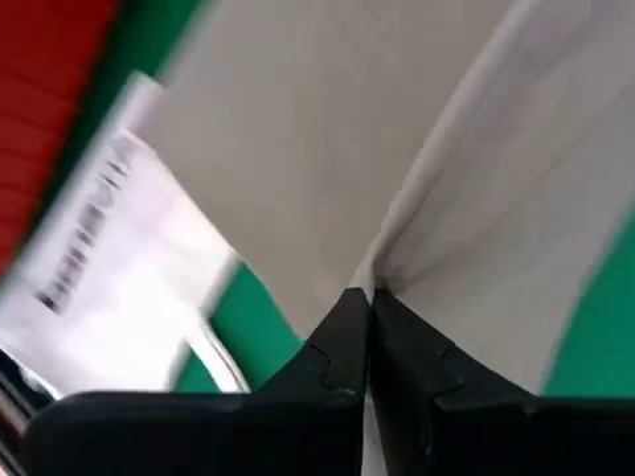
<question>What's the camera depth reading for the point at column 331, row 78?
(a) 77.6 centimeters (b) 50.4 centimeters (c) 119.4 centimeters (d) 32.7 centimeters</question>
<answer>(d) 32.7 centimeters</answer>
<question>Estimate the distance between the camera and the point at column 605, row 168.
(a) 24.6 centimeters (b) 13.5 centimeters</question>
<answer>(a) 24.6 centimeters</answer>
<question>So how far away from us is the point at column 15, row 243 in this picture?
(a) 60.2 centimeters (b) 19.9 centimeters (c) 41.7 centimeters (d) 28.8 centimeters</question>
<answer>(c) 41.7 centimeters</answer>
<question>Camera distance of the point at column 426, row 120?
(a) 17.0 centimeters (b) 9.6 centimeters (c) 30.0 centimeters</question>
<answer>(c) 30.0 centimeters</answer>
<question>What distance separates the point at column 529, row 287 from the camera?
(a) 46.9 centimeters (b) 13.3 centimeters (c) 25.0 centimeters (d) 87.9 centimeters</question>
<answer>(c) 25.0 centimeters</answer>
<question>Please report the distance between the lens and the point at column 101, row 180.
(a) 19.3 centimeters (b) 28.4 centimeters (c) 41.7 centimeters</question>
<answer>(c) 41.7 centimeters</answer>
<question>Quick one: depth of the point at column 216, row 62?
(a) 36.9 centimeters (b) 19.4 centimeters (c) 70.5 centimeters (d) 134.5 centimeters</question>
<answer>(a) 36.9 centimeters</answer>
